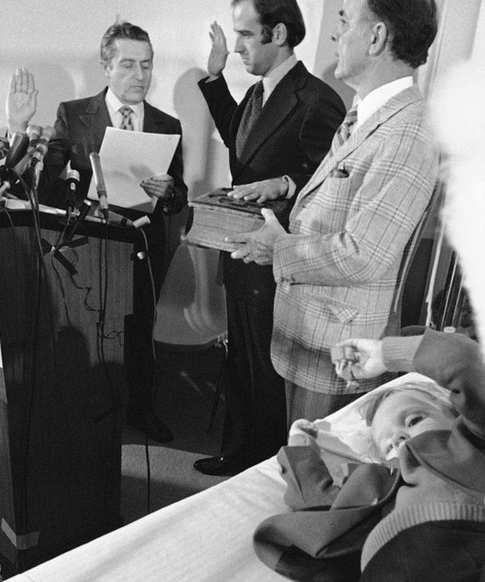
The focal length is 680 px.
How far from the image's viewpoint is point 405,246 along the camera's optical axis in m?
1.63

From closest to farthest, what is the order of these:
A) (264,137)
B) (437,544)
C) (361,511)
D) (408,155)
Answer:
(437,544) < (361,511) < (408,155) < (264,137)

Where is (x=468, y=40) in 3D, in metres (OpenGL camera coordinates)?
(0.94, 1.05, -2.83)

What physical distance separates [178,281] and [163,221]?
0.46 metres

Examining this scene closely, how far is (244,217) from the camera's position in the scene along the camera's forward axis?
188 cm

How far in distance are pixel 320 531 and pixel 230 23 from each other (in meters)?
1.97

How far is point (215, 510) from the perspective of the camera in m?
1.20

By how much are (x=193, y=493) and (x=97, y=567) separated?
4.48 feet

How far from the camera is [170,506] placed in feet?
3.92

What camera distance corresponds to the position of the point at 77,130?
2107 millimetres

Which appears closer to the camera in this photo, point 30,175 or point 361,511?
point 361,511

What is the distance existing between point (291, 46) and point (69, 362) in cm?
133

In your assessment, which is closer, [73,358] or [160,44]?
[73,358]

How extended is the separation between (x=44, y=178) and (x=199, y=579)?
136cm

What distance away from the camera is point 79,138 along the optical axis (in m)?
2.12

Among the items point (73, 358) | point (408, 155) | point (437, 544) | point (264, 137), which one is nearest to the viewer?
point (437, 544)

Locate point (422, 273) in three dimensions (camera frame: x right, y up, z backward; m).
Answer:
(0.83, 0.08, -3.13)

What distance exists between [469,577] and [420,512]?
10 cm

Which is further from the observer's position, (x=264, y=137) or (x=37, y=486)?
(x=264, y=137)

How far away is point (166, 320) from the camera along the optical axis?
9.31 feet

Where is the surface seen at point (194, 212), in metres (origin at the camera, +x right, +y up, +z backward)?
(-0.14, 0.23, -2.01)

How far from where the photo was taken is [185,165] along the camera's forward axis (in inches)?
103

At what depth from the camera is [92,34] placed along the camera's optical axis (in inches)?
81.7
